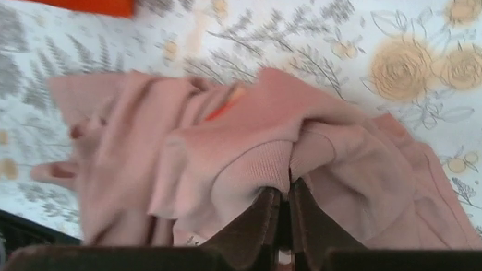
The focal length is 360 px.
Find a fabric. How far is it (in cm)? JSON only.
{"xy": [124, 116], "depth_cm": 28.6}
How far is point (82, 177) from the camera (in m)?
0.297
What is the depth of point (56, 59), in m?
0.370
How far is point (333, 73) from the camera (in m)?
0.272
